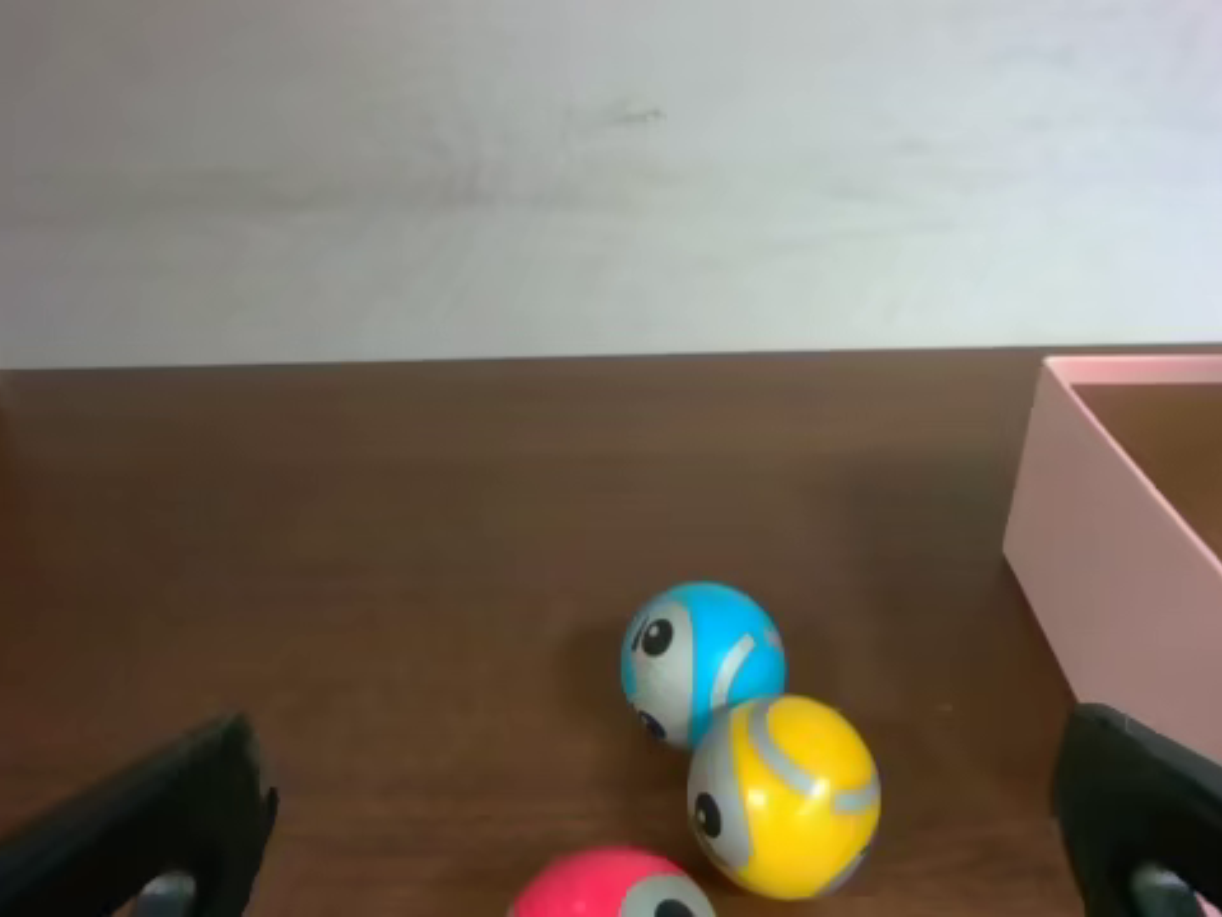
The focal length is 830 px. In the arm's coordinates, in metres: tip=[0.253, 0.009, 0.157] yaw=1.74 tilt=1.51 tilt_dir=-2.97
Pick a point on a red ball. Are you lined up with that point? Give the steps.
Red ball: pixel (607, 880)
Where the gripper would land if it went straight down: below the image
Error right in the image ≈ -0.017 m
Error up in the image ≈ 0.059 m
Image right, in the arm's axes = (cos(yaw), sin(yaw)) = (cos(1.74), sin(1.74)) = (-0.168, 0.986)
Image up, in the arm's axes = (-sin(yaw), cos(yaw)) = (-0.986, -0.168)
Move = error right · image right + error up · image up = -0.017 · (-0.168, 0.986) + 0.059 · (-0.986, -0.168) = (-0.055, -0.027) m
New position = tip + move = (0.253, 0.009) + (-0.055, -0.027) = (0.198, -0.018) m
Distance to move = √((-0.055)² + (-0.027)²) = 0.061 m
Lined up (within 0.02 m)? 0.061 ≥ 0.02, so no
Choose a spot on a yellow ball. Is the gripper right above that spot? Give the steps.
Yellow ball: pixel (782, 767)
Where the gripper would land if it went straight down: below the image
Error right in the image ≈ 0.030 m
Error up in the image ≈ 0.093 m
Image right, in the arm's axes = (cos(yaw), sin(yaw)) = (cos(1.74), sin(1.74)) = (-0.168, 0.986)
Image up, in the arm's axes = (-sin(yaw), cos(yaw)) = (-0.986, -0.168)
Move = error right · image right + error up · image up = 0.030 · (-0.168, 0.986) + 0.093 · (-0.986, -0.168) = (-0.097, 0.014) m
New position = tip + move = (0.253, 0.009) + (-0.097, 0.014) = (0.156, 0.023) m
Distance to move = √((-0.097)² + 0.014²) = 0.098 m
Lined up (within 0.02 m)? 0.098 ≥ 0.02, so no
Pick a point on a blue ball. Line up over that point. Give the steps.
Blue ball: pixel (703, 658)
Where the gripper would land if it went straight down: below the image
Error right in the image ≈ 0.009 m
Error up in the image ≈ 0.141 m
Image right, in the arm's axes = (cos(yaw), sin(yaw)) = (cos(1.74), sin(1.74)) = (-0.168, 0.986)
Image up, in the arm's axes = (-sin(yaw), cos(yaw)) = (-0.986, -0.168)
Move = error right · image right + error up · image up = 0.009 · (-0.168, 0.986) + 0.141 · (-0.986, -0.168) = (-0.141, -0.015) m
New position = tip + move = (0.253, 0.009) + (-0.141, -0.015) = (0.112, -0.006) m
Distance to move = √((-0.141)² + (-0.015)²) = 0.142 m
Lined up already (within 0.02 m)? 0.142 ≥ 0.02, so no
